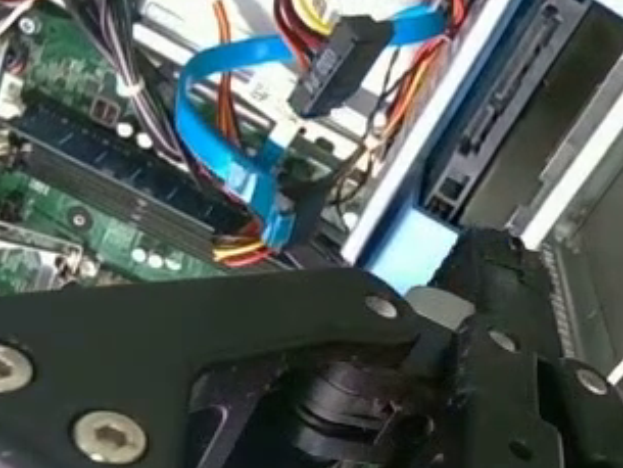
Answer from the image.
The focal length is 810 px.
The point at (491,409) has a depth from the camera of 9 centimetres.
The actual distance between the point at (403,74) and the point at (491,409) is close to 22 centimetres.
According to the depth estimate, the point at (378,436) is 11 centimetres from the camera.
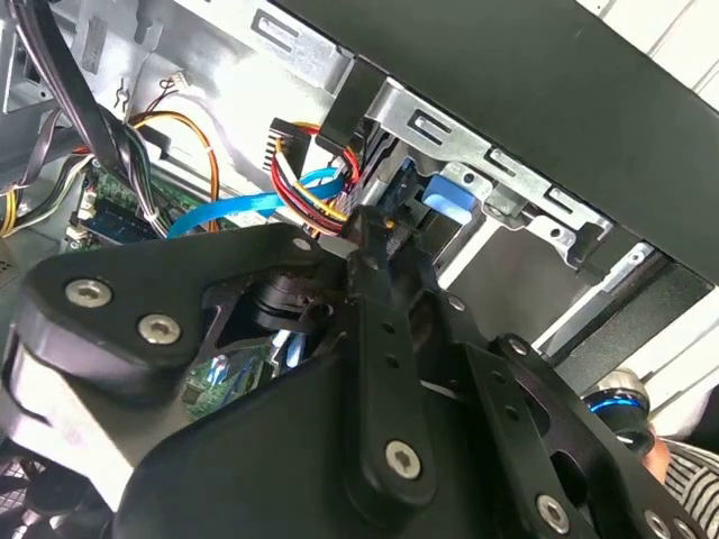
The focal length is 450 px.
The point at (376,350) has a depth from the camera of 8 centimetres.
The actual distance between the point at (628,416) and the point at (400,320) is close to 36 centimetres.
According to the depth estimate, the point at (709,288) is 14 centimetres from the camera.
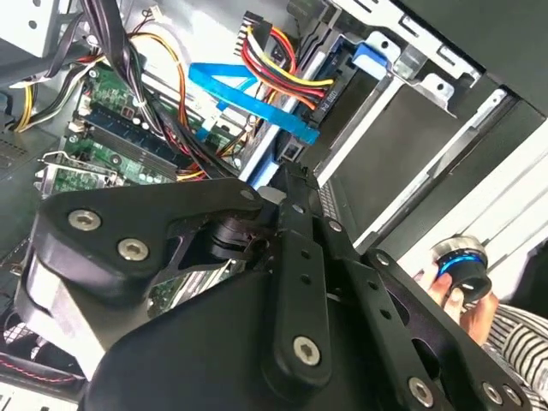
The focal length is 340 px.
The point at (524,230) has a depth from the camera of 41 centimetres.
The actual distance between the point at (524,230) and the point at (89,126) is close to 49 centimetres.
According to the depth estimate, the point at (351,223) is 27 centimetres from the camera.
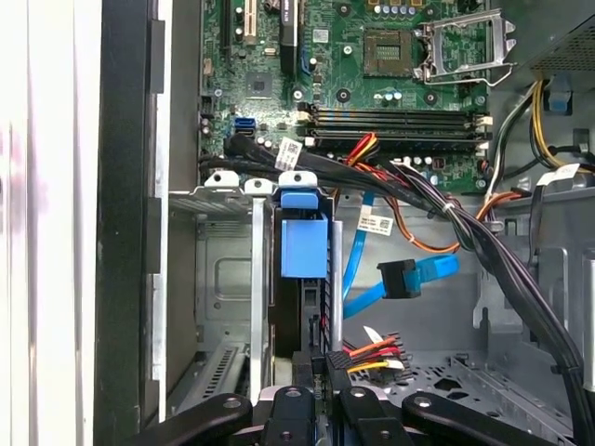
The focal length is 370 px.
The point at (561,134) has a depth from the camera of 33 centimetres.
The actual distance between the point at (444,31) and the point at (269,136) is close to 18 centimetres.
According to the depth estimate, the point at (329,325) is 18 centimetres from the camera.
